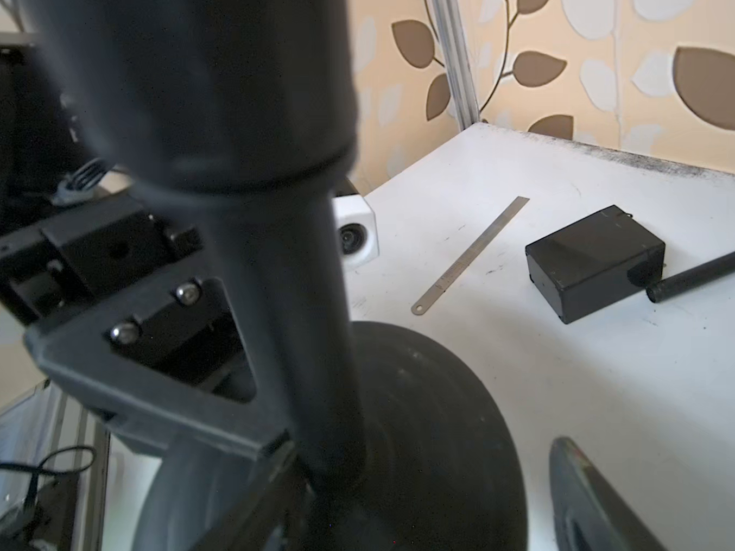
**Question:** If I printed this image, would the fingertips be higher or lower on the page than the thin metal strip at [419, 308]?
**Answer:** lower

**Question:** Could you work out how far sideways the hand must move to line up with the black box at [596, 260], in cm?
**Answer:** right 15.4 cm

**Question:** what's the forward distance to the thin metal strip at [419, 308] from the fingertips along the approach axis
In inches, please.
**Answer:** 11.1 in

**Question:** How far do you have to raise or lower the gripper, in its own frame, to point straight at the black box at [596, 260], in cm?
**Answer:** down 6.3 cm

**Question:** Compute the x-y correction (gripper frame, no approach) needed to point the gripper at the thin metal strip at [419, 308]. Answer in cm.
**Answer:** left 0.6 cm, down 14.6 cm

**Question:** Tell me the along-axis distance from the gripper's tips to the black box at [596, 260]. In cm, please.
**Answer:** 23.1 cm

